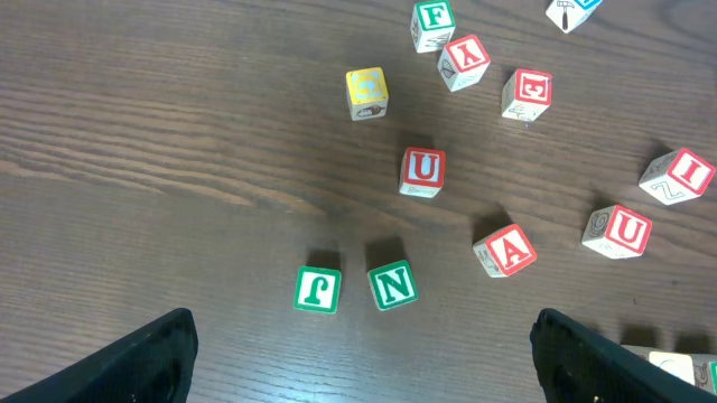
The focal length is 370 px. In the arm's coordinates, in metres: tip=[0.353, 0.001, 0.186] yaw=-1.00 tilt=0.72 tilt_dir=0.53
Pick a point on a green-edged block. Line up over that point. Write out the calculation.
Green-edged block: pixel (392, 281)
Where the gripper would land: (348, 311)
Error right in the image ≈ 0.031 m
Error up in the image ≈ 0.022 m
Image right, in the arm's axes = (cos(yaw), sin(yaw)) = (cos(-1.00), sin(-1.00)) = (0.540, -0.841)
Image up, in the arm's axes = (-sin(yaw), cos(yaw)) = (0.841, 0.540)
Move = error right · image right + error up · image up = 0.031 · (0.540, -0.841) + 0.022 · (0.841, 0.540) = (0.035, -0.014) m
Target = tip + move = (0.353, 0.001) + (0.035, -0.014) = (0.388, -0.013) m
Length of the move = √(0.035² + (-0.014)²) = 0.038 m
Lined up before moving (within 0.02 m)? 0.038 ≥ 0.02, so no
